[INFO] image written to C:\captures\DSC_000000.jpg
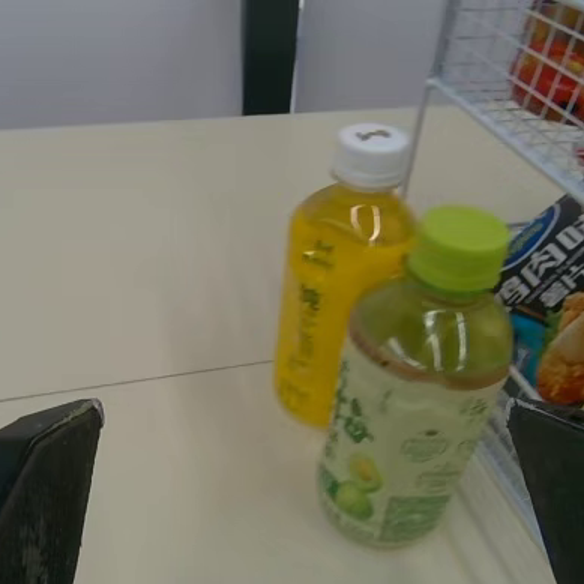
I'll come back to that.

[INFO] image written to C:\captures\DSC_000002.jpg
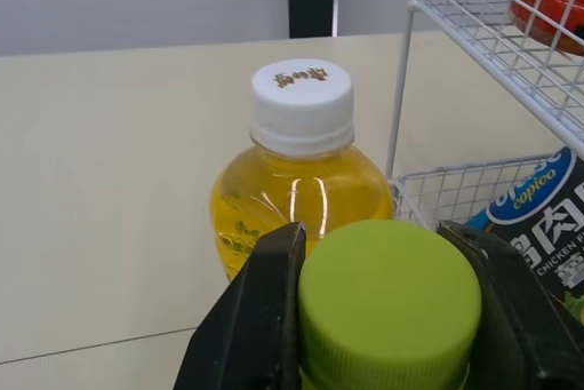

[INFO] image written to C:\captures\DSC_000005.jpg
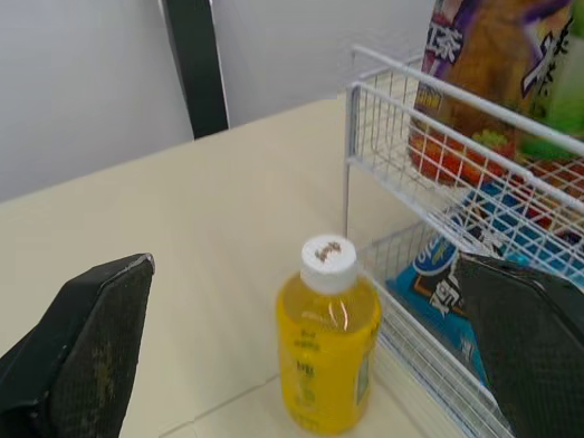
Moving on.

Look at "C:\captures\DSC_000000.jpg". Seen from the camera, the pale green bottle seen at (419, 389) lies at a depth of 20.9 cm.
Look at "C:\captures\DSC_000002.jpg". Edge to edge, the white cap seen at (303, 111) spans 2.7 cm.
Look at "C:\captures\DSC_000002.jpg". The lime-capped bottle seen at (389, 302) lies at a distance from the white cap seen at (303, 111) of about 6.3 cm.
